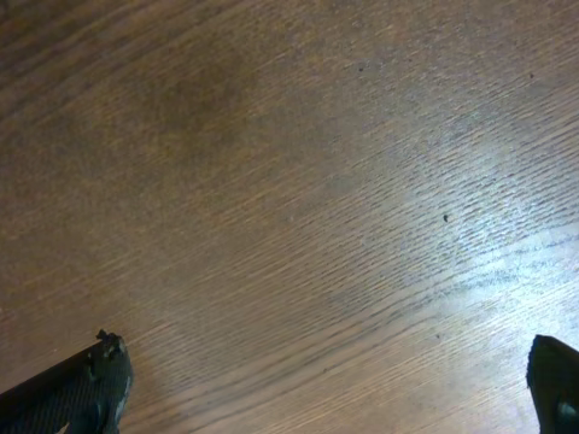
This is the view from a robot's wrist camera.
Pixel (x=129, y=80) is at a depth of 15 cm.
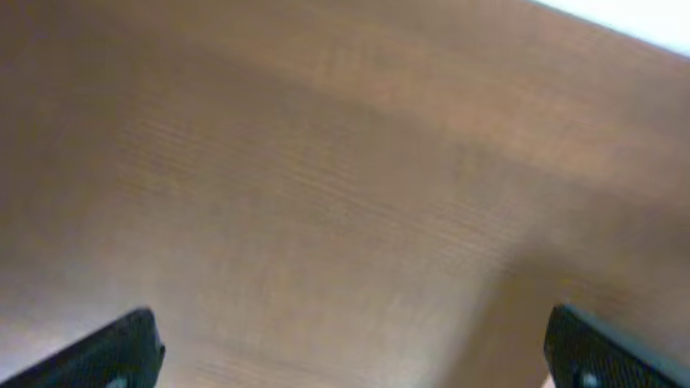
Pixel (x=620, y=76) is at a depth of 35 cm.
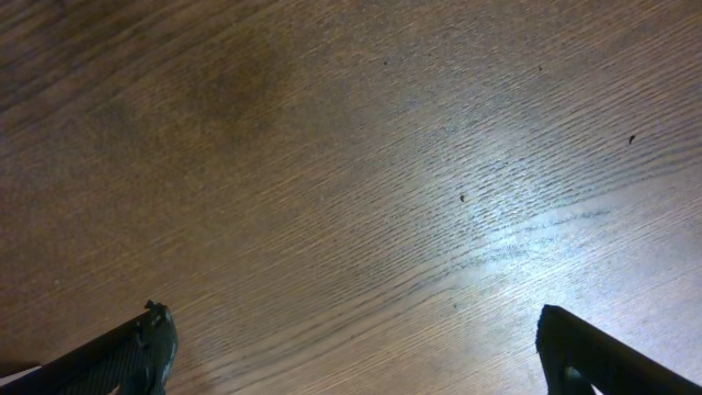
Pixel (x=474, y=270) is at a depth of 20 cm.
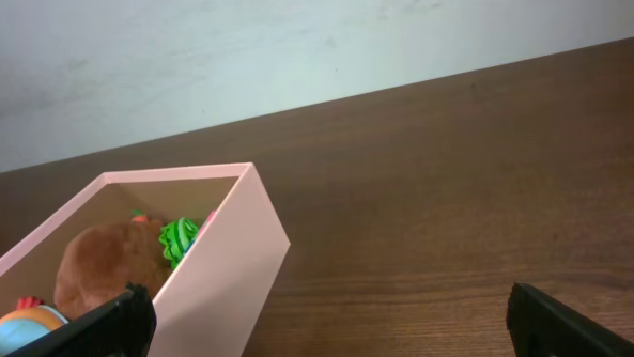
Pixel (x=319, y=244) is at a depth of 34 cm.
